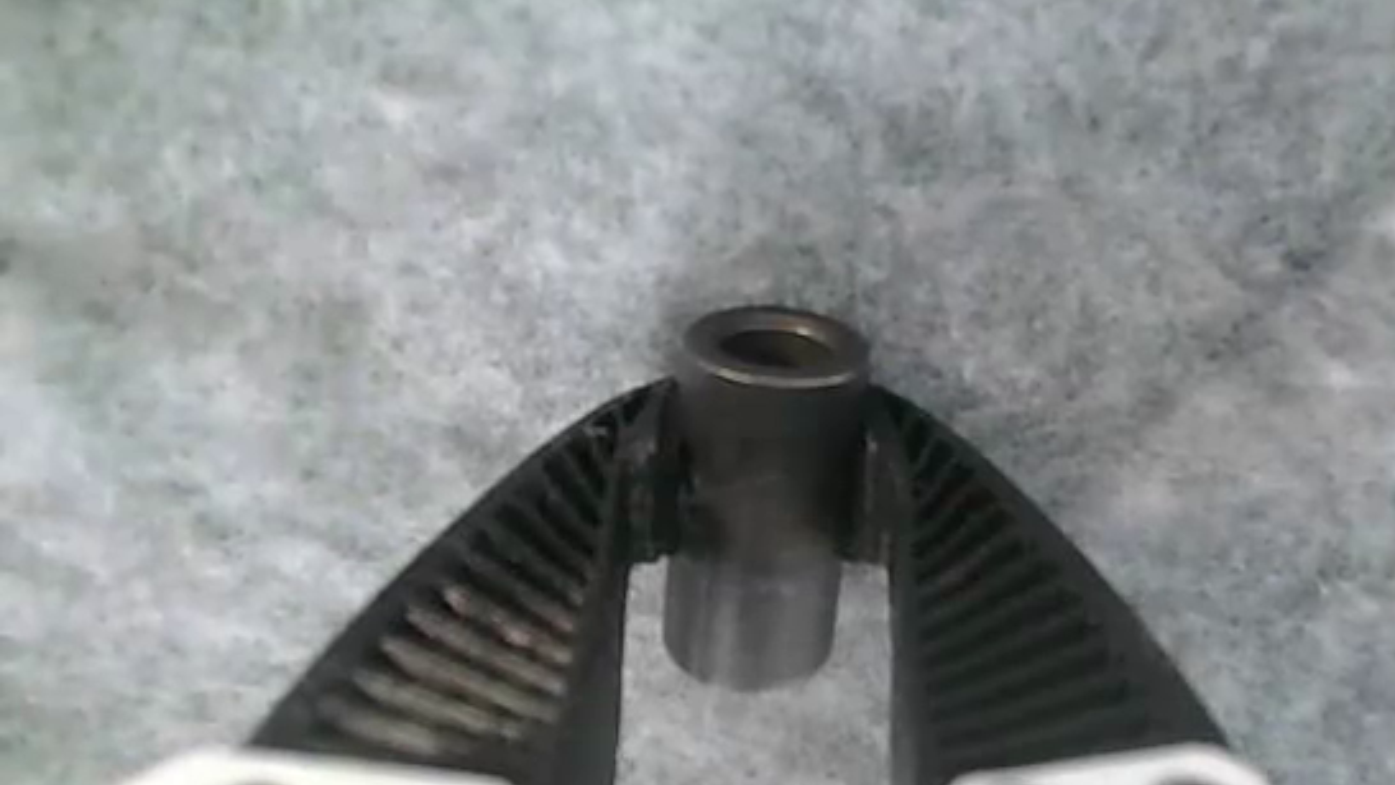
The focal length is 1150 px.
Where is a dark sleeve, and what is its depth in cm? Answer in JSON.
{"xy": [760, 568], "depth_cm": 11.1}
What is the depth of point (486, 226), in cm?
11.5
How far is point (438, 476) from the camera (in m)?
0.124
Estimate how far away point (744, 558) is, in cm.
11.1
